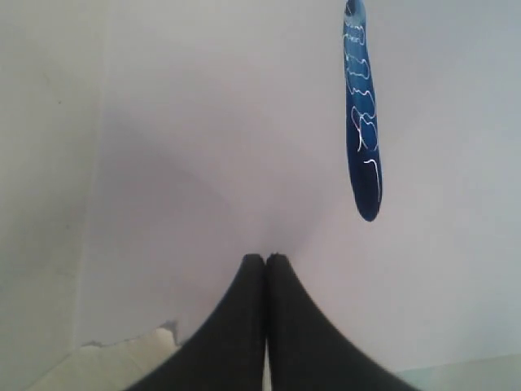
Prompt: fingers to the stroke how far
A. 5.9 inches
B. 3.6 inches
C. 2.2 inches
Response: B

Prompt: What's the approach-axis offset to the paper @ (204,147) from the fingertips?
A. 3.5 inches
B. 1.4 inches
C. 0.9 inches
D. 2.2 inches
Response: B

Prompt: the move, not forward, that aims the claw at the paper?
A. right by 0.8 inches, up by 1.3 inches
B. right by 0.8 inches, down by 1.3 inches
C. left by 0.8 inches, up by 1.3 inches
D. left by 0.8 inches, down by 1.3 inches
Response: C

